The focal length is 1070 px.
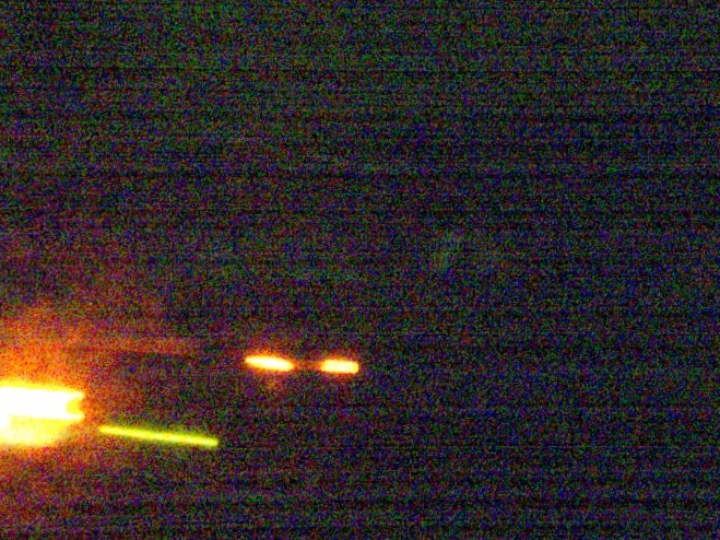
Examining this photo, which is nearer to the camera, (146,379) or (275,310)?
(275,310)

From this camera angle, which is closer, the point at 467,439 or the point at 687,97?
the point at 687,97

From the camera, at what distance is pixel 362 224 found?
292cm

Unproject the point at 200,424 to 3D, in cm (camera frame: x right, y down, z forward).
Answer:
(-59, 58, 434)

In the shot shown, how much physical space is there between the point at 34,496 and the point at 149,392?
0.88 m

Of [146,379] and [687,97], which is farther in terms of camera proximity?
[146,379]

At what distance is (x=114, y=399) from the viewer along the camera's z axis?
164 inches

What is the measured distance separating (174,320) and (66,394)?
0.89m

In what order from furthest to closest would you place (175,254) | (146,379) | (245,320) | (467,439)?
(146,379)
(245,320)
(175,254)
(467,439)

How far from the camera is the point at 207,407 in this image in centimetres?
442

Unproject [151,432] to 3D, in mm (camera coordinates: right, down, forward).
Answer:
(-745, 575, 4174)

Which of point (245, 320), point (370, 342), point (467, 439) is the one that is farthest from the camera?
point (245, 320)

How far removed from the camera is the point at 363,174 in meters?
2.89

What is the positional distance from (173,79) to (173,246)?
507 millimetres

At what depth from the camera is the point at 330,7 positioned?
3.03 m

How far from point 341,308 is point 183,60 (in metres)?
1.02

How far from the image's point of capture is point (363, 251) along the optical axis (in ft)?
9.52

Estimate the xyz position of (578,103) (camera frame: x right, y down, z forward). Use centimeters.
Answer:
(50, -36, 237)

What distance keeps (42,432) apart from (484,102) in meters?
2.96

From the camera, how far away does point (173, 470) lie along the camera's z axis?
4052 millimetres

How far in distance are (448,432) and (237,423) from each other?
5.28 feet

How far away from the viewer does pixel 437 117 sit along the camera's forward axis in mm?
2666

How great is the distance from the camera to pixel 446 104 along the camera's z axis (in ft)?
8.73
